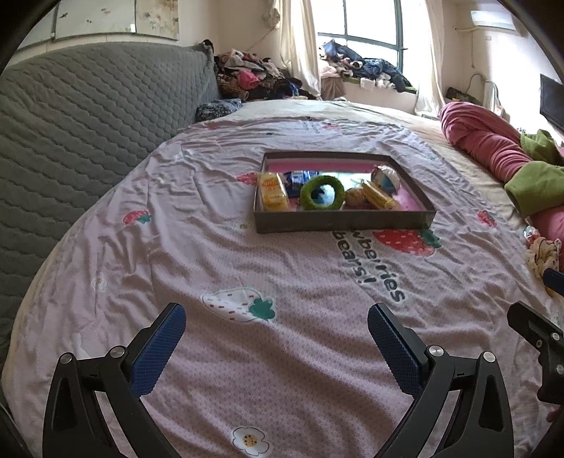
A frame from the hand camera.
Input: the depth at pixel (233, 166) (meters)? Roughly is fine.
Output: 0.48 meters or so.
Input: the depth at pixel (394, 400) (meters)? Roughly is fine.
Output: 0.13 meters or so.
Input: the depth at pixel (325, 266) (meters)? Roughly is fine.
Output: 0.26 meters or so.
Input: the depth at pixel (424, 104) (meters)? Roughly is fine.
Output: 1.97 meters or so.
